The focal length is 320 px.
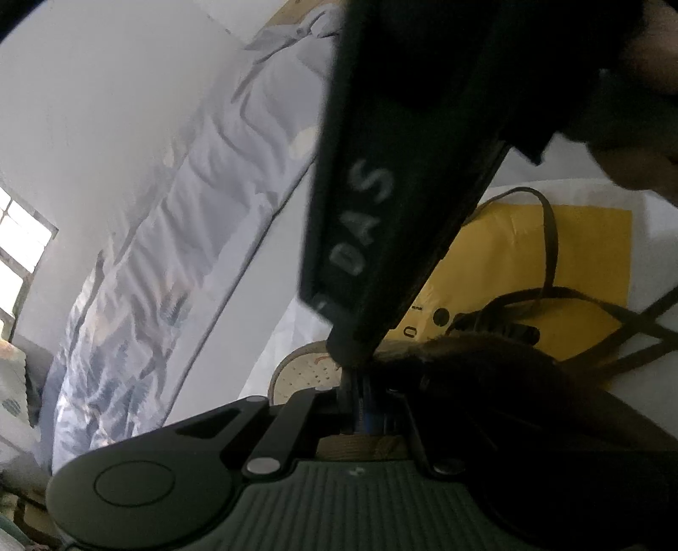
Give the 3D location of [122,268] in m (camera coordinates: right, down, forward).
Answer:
(-0.590, -0.075, 0.639)

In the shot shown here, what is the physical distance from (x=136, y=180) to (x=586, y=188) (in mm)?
1330

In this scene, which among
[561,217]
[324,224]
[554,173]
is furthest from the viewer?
[554,173]

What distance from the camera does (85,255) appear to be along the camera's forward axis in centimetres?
86.3

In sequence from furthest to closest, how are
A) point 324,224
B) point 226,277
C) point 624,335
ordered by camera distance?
point 226,277 > point 624,335 > point 324,224

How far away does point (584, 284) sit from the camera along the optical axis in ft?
0.474

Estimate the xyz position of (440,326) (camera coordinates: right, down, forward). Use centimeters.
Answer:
(5.5, 1.9, 20.3)

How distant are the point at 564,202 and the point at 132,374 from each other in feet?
2.478

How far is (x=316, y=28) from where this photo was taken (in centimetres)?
67.2

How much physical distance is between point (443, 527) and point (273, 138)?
80.5cm

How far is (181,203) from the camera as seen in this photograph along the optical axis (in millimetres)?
681

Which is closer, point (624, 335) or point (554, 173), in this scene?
point (624, 335)

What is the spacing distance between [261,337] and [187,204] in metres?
0.518

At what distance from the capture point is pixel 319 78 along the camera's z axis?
0.666 metres

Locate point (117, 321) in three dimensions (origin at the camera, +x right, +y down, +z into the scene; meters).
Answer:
(-0.567, 0.057, 0.592)

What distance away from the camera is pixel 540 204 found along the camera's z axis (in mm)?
167

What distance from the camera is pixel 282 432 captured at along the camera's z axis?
74 millimetres

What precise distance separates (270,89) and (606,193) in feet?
2.754

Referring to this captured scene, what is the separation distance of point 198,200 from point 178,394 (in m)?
0.468

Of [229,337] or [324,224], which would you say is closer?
[324,224]

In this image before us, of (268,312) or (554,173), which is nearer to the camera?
(554,173)

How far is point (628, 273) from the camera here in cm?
12.6

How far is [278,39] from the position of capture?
0.830 metres
